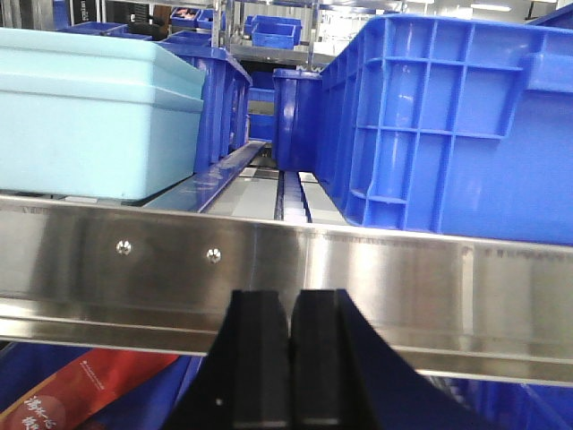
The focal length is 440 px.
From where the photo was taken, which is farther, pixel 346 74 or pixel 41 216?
pixel 346 74

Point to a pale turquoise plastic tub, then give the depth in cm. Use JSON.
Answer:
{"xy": [89, 116], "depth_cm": 37.2}

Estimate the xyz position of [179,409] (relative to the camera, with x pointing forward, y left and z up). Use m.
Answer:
(0.074, 0.017, -0.034)

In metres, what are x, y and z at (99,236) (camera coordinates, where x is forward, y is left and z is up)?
(0.270, 0.112, -0.022)

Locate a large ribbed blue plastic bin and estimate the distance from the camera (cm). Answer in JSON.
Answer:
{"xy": [448, 116], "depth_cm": 32.5}

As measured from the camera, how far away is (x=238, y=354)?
89 mm

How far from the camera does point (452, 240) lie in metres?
0.273

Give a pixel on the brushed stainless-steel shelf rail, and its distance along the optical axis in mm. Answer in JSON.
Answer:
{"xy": [358, 269], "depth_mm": 274}

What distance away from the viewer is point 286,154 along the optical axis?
811 millimetres

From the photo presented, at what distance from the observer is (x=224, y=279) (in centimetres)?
27.8

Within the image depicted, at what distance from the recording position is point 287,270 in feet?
0.906

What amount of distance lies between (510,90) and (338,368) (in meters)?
0.300

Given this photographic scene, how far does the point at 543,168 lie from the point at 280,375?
0.322m

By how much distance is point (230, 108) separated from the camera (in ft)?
2.459

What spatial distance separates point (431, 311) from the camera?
0.282m

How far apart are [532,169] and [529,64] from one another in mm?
77

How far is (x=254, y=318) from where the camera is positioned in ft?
0.328

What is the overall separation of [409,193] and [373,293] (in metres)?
0.090

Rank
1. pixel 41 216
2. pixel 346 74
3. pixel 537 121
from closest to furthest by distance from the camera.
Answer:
pixel 41 216 < pixel 537 121 < pixel 346 74

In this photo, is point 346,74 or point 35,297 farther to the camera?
point 346,74
